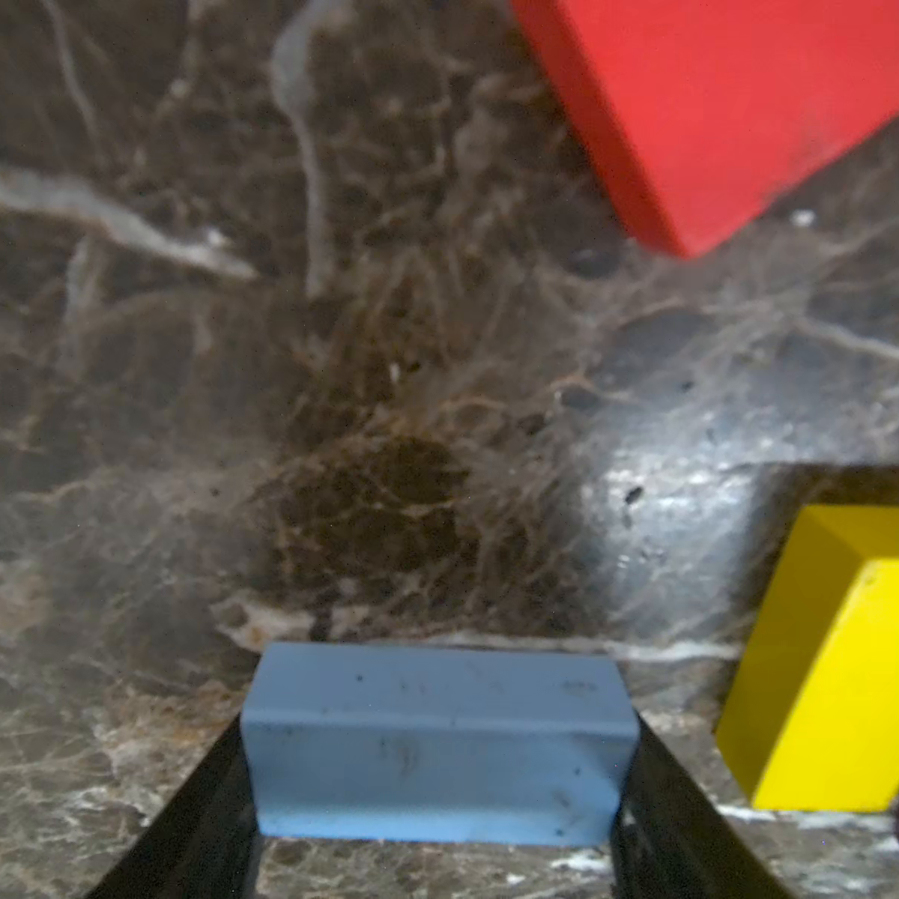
Planning a pinch grasp on the light blue block at 397,741: how wide is it? Report lengths in inches.
Answer: That'd be about 1.2 in.
I need the length of the light blue block at 397,741. Report lengths in inches.
Answer: It's 2.4 in long.
